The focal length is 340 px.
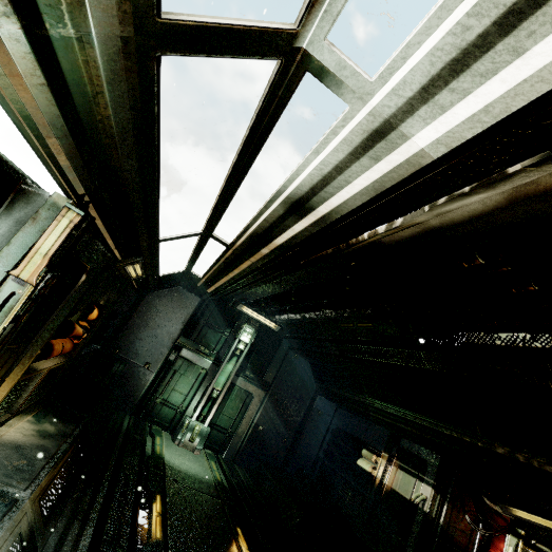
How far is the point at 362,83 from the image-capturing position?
5.22 ft

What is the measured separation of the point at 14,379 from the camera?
395 centimetres

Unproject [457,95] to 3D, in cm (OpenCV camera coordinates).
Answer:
(80, -80, 140)

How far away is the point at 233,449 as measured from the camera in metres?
11.5

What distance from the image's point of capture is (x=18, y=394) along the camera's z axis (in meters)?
5.47

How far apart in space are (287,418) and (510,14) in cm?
1261

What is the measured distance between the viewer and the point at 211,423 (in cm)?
1141

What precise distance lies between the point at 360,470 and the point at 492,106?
11.2m

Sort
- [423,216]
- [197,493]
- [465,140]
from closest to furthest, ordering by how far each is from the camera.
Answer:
[465,140], [423,216], [197,493]

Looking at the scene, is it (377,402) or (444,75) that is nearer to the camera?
(444,75)

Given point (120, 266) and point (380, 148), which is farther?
point (120, 266)

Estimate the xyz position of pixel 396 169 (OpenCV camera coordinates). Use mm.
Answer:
(736, -650, 1972)

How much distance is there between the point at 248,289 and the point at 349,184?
24.7ft

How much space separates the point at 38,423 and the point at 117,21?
6557mm

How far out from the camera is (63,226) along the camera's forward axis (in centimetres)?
259

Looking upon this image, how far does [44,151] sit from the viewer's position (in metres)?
1.99

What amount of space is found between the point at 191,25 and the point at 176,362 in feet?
36.3

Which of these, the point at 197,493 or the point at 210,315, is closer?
the point at 197,493

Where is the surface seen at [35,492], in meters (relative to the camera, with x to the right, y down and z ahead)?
(-2.73, 2.46, 4.20)

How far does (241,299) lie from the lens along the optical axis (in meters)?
12.3

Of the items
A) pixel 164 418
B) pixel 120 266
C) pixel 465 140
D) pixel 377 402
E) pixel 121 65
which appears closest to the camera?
pixel 121 65

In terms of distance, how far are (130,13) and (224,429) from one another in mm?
11958

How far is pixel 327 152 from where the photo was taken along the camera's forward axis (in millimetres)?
2151
